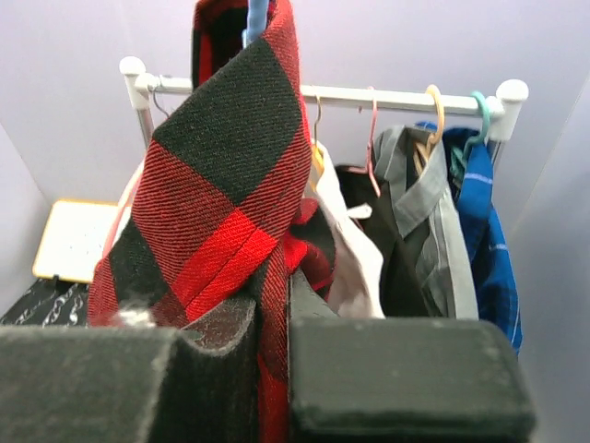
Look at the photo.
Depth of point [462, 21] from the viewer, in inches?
I'd estimate 21.9 inches.

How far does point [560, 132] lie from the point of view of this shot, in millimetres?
Estimated at 627 millimetres.

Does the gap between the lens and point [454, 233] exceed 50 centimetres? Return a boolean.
false

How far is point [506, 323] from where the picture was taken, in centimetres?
Roughly 37.1 centimetres from the viewpoint.

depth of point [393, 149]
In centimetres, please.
Looks like 48.8 centimetres.

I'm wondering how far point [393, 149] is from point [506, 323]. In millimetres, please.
About 249 millimetres apart.

